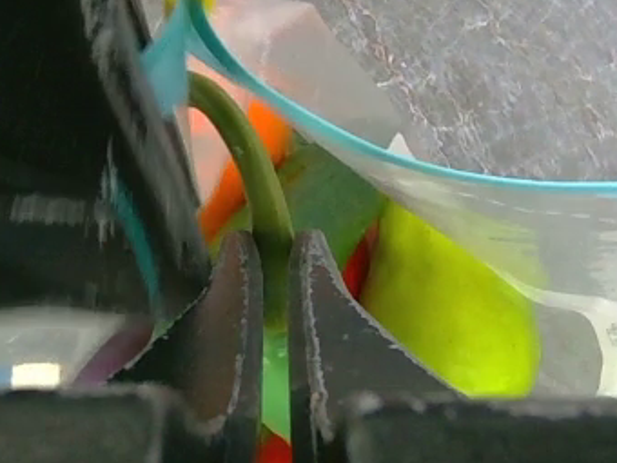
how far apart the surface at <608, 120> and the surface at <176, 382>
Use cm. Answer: Approximately 37.3 cm.
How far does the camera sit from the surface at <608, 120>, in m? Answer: Approximately 0.406 m.
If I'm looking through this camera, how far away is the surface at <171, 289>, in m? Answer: Approximately 0.128 m.
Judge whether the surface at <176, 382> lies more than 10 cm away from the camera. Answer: Nope.
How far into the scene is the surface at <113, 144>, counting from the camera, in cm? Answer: Approximately 10.0 cm.
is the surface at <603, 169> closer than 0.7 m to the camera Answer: Yep.
